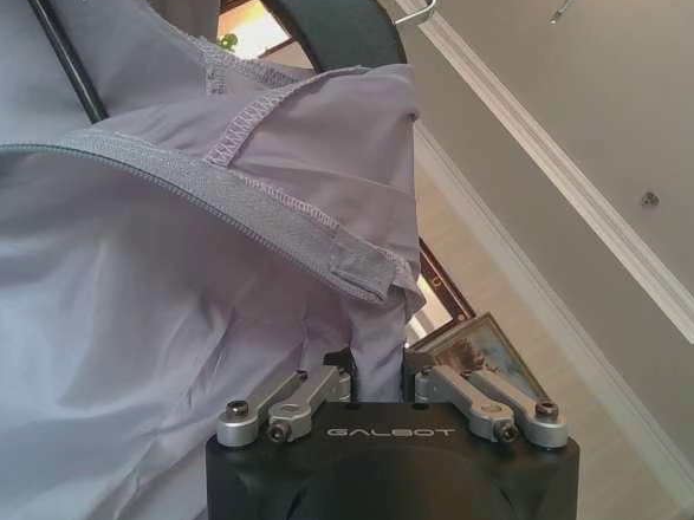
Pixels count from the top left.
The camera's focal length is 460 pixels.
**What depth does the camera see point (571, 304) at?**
134.0 in

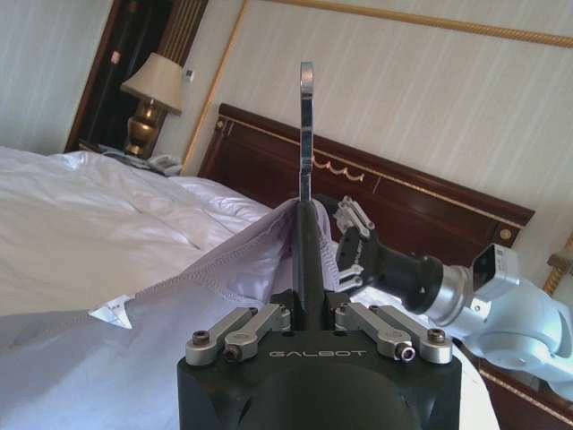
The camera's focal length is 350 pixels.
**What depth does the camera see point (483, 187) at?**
69.5 in

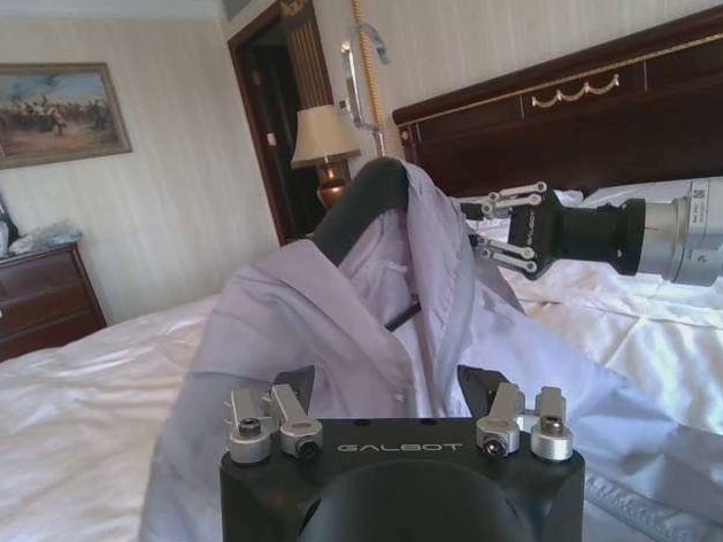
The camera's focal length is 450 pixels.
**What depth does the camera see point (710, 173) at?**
62.0 in

